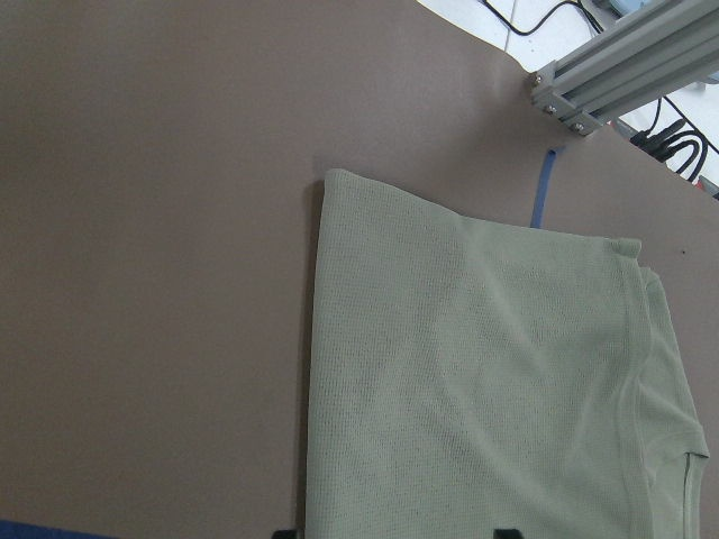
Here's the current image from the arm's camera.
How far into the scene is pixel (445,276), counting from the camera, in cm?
Approx. 37.2cm.

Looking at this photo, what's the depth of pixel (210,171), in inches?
Approx. 12.2in.

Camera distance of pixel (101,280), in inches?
Approx. 10.8in.

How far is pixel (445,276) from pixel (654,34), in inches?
Approx. 8.2in.

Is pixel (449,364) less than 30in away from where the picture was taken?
Yes.

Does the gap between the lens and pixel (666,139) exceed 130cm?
No.

